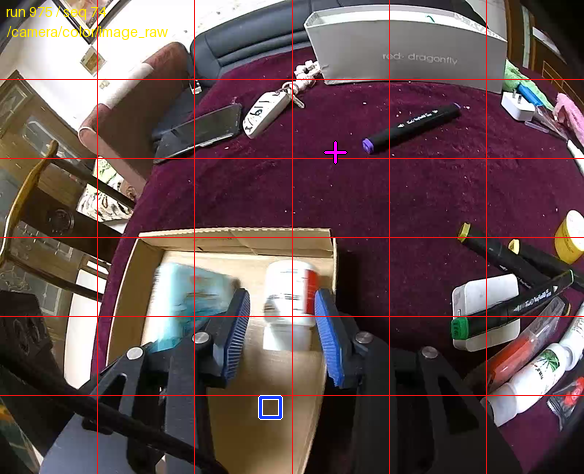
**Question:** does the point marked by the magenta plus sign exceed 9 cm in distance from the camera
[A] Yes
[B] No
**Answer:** [A]

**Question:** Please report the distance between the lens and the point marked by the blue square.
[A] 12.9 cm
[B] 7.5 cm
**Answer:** [A]

